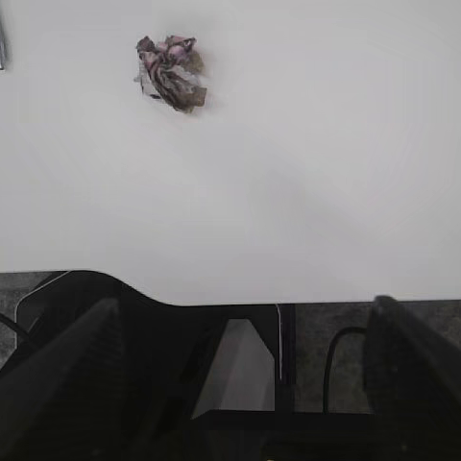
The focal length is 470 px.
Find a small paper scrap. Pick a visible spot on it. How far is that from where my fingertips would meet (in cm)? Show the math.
Where the fingertips would meet: at (241, 310), depth ≈ 12.1 cm
Small paper scrap: at (170, 64), depth ≈ 26.4 cm
Ahead = object depth - fingertip depth = 26.4 - 12.1 = 14.3 cm
Right of the fingertips ≈ -4.1 cm
Down from the fingertips ≈ -10.7 cm
Straight-line distance = √(ahead² + right² + down²) = √(14.3² + (-4.1)² + (-10.7)²) = 18.3 cm
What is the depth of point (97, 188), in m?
0.294
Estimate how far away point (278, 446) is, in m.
0.263
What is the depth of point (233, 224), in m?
0.286
